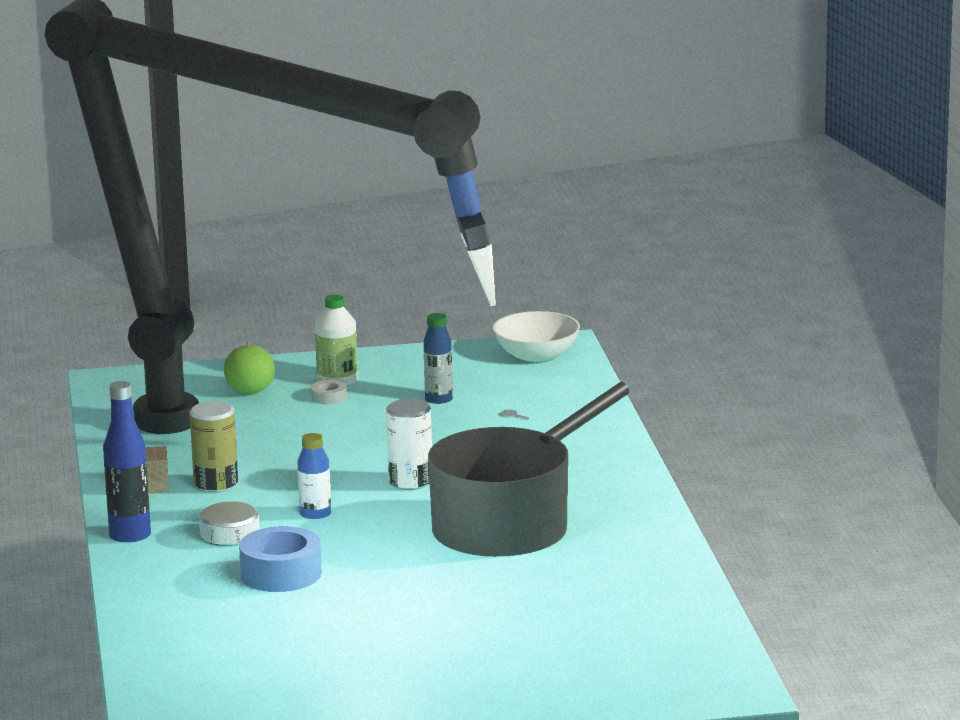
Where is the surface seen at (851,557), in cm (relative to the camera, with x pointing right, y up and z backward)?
(70.3, -37.4, -607.1)

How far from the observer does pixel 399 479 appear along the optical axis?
4720mm

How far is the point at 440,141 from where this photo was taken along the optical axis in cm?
461.5

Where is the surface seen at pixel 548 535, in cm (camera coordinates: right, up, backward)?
(9.7, -24.8, -452.6)

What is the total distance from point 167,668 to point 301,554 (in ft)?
0.97

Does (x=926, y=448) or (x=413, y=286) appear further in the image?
(x=413, y=286)

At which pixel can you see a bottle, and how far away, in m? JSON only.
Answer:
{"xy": [437, 361], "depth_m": 5.005}

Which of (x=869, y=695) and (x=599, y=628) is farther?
(x=869, y=695)

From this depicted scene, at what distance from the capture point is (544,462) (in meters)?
4.63

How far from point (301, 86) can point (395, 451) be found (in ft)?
1.81

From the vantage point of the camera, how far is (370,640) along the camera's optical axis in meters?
4.27

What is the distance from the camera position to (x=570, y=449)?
4854 mm

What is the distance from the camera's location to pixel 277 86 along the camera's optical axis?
4.68 meters

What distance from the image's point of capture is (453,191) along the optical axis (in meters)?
4.67

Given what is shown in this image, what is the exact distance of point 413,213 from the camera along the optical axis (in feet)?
26.12

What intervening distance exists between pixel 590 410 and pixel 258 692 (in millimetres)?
774

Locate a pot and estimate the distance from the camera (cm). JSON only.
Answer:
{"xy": [505, 485], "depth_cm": 446.4}

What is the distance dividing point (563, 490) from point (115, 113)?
0.90 m

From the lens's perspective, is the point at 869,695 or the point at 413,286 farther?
the point at 413,286
